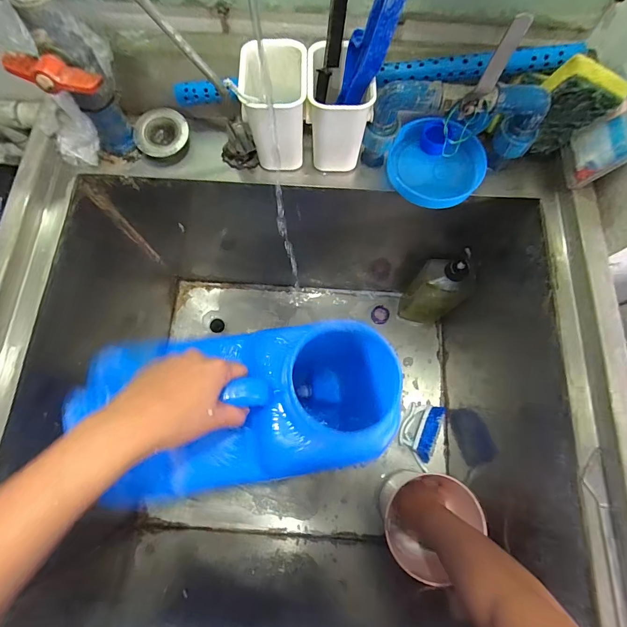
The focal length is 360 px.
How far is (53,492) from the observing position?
22.1 centimetres

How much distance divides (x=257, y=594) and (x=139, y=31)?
930 mm

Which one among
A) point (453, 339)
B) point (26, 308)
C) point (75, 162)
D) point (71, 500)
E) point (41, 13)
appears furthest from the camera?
point (453, 339)

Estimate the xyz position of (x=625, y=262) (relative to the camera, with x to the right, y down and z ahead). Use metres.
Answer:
(0.396, -0.065, 0.454)

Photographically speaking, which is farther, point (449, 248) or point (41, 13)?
point (449, 248)

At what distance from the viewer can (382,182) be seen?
0.479 meters

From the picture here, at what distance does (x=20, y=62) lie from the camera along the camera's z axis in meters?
0.357

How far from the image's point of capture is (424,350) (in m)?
0.813

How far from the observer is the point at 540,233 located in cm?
46.5

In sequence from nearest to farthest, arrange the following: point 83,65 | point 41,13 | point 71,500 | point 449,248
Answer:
point 71,500
point 41,13
point 83,65
point 449,248

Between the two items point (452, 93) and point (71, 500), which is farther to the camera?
point (452, 93)

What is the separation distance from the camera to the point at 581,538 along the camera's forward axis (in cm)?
36.5

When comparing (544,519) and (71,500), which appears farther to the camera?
(544,519)

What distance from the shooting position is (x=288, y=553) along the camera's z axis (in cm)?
70.1

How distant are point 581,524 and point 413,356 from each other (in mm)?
460

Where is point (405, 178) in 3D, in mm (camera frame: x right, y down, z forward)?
(122, -178, 473)

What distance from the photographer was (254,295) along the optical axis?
2.788 feet

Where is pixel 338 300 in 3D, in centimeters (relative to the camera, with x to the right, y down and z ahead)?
(5.9, -3.0, 83.9)

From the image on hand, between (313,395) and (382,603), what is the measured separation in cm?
39.4

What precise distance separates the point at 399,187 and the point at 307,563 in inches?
27.51

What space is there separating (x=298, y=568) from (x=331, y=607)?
0.281 ft

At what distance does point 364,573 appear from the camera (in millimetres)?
680

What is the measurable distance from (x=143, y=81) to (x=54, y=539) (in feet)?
1.693
